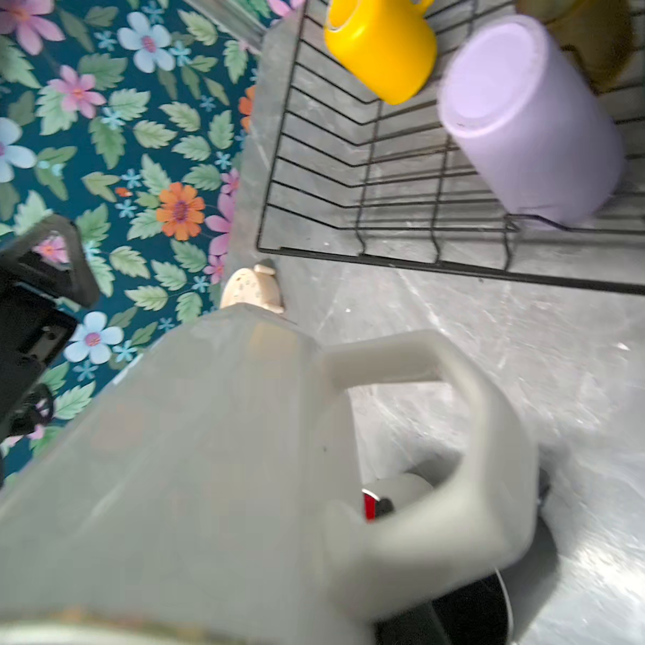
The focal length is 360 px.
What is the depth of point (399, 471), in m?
0.382
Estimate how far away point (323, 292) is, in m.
0.501
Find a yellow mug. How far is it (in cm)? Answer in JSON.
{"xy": [380, 36], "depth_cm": 34.0}
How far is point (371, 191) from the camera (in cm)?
46.0
